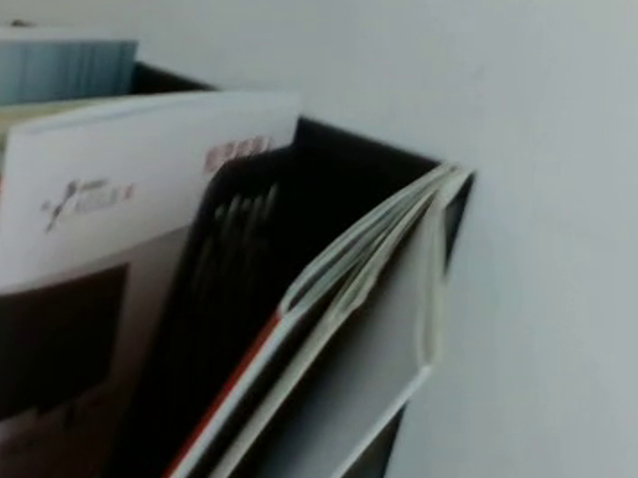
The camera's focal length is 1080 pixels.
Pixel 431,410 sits 0.54m from the camera.
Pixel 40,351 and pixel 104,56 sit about 0.19m from each other.
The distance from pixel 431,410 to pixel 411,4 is 0.20m.
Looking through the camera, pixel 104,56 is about 0.51m away.
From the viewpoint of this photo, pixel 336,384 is 0.33m away.
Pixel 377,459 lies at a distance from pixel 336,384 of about 0.21m.
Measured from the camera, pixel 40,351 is 0.37m away.
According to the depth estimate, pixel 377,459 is 0.53m from the camera.
